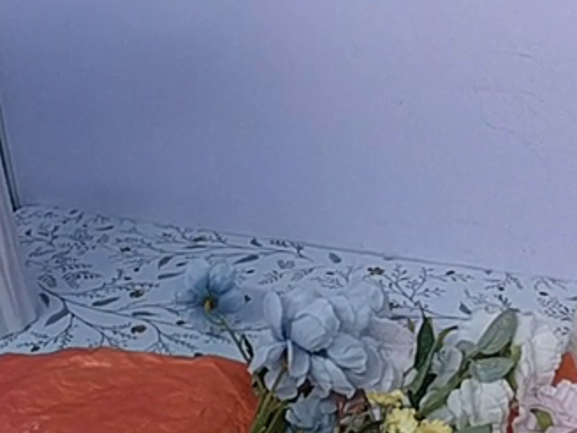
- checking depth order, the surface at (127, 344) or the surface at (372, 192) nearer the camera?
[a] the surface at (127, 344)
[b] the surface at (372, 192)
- [a]
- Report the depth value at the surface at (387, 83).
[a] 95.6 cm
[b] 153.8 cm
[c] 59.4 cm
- [c]
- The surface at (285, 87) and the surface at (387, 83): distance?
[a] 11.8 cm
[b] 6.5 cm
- [a]
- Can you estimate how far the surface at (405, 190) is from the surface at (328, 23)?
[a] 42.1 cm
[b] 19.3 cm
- [b]
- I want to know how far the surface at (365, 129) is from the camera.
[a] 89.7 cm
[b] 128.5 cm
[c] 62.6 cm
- [c]
